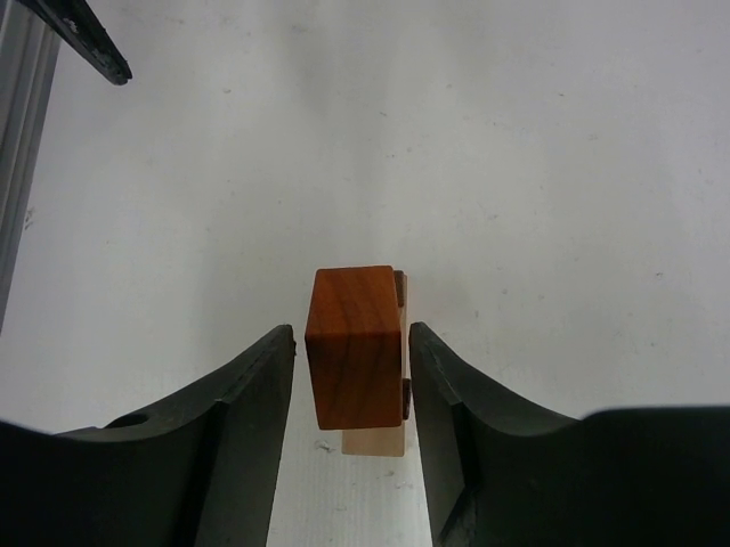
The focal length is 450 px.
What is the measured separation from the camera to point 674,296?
0.238m

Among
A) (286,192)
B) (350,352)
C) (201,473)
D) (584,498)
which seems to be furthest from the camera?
(286,192)

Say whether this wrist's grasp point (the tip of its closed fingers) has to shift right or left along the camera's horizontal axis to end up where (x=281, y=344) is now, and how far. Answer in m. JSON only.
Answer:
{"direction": "left", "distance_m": 0.019}

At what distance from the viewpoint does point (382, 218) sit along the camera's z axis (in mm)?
255

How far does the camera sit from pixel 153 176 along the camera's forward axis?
0.879ft

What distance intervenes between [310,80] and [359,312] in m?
0.195

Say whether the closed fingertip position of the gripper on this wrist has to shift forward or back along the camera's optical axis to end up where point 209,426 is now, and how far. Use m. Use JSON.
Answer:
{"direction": "back", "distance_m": 0.076}

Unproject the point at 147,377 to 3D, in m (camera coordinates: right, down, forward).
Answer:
(-0.116, 0.053, 0.237)

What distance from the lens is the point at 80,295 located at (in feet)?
0.820

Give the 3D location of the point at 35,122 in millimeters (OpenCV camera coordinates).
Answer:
(-210, -98, 282)

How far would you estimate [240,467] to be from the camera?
0.088 meters

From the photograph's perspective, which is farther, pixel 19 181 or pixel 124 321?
pixel 19 181

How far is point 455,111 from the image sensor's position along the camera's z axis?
27.2 centimetres

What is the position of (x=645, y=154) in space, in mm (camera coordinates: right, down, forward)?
(162, -71, 260)

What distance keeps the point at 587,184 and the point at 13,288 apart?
33.3 centimetres

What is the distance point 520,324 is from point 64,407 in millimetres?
244

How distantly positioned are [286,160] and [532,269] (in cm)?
15.4

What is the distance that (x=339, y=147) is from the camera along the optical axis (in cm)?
26.8

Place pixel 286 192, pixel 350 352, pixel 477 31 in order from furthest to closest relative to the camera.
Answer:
1. pixel 477 31
2. pixel 286 192
3. pixel 350 352

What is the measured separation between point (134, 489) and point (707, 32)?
376 mm

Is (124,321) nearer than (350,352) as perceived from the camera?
No

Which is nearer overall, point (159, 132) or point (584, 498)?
point (584, 498)

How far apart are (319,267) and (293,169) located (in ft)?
0.206

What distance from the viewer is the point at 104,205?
264mm

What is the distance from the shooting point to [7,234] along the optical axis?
262mm

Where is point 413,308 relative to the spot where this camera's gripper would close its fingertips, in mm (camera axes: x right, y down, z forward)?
(30, -2, 92)

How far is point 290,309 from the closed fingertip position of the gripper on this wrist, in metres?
0.101
